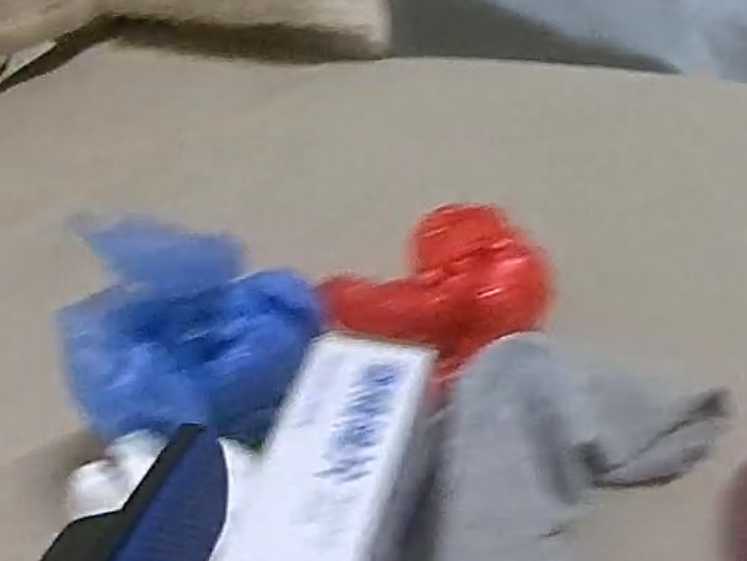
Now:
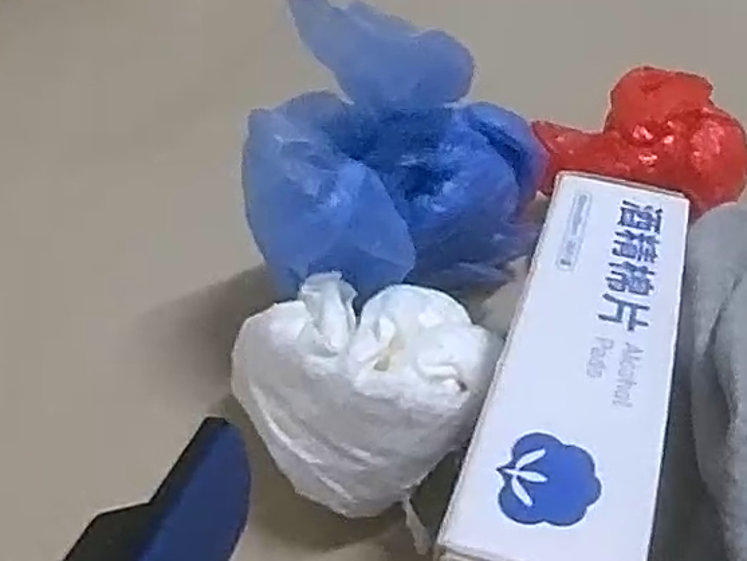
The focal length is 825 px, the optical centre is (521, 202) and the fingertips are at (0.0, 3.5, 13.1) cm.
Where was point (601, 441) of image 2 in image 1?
out of view
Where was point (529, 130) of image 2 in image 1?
[312, 291]
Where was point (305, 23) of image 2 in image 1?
[87, 237]
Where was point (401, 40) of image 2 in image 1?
[168, 245]
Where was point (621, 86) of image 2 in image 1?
[419, 229]
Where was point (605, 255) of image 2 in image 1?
[337, 416]
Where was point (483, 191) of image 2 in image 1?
[268, 349]
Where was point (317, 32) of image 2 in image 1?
[97, 244]
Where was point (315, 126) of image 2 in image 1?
[107, 316]
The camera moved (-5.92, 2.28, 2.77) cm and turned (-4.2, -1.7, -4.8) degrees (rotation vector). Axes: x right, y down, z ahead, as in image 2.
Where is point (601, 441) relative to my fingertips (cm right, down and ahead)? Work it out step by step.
Match in image 1: out of view, so can't triangulate
Depth ≈ 13.2 cm
Right of the camera = (x − centre x) × depth / focal length = (601 − 521) × 13.2 / 825 = 1.3 cm
Down from the camera = (y − centre y) × depth / focal length = (441 − 202) × 13.2 / 825 = 3.8 cm
Offset = (right, down, depth) − fingertips = (1.3, 3.8, 13.2) − (0.0, 3.5, 13.1) = (1.3, 0.3, 0.1) cm
Between the fingers? yes
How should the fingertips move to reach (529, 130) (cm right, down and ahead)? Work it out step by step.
Match in image 1: (312, 291)
Lens distortion: small
With the camera's turn undone = (312, 291) rotated by (4.2, 1.7, 4.8) degrees = (335, 213)
Disparity in x = 335 − 529 = -194 px
Pixels from centre = 335 − 521 = -186 px
Depth = (focal length × move right − pixels from centre × move ahead) / disparity = (825 × (-5.92) − (-186) × 2.77) / (-194) = (-4884 − (-515.22)) / (-194) = -4368.78 / (-194) = 22.5 cm
Right of the camera = (x − centre x) × depth / focal length = (529 − 521) × 22.5 / 825 = 0.2 cm
Down from the camera = (y − centre y) × depth / focal length = (130 − 202) × 22.5 / 825 = -2.0 cm
Offset = (right, down, depth) − fingertips = (0.2, -2.0, 22.5) − (0.0, 3.5, 13.1) = (0.2, -5.5, 9.4) cm
Between the fingers? no
